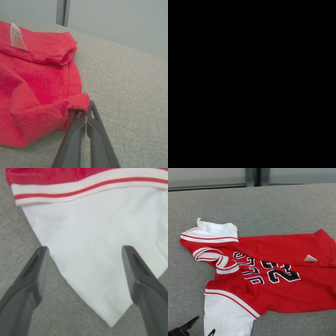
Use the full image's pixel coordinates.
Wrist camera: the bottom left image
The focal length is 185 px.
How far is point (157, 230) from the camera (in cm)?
16.1
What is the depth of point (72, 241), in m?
0.159
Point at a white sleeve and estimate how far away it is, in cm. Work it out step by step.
Pixel: (90, 222)
Edges: (59, 272), (163, 189)
Apparent span = √((163 − 59)² + (272 − 189)²) = 133 px
Physical span ≈ 11.9 cm
Depth = focal length × physical span ÷ apparent span = 185 × 11.9 ÷ 133 = 16.6 cm
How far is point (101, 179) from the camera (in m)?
0.170
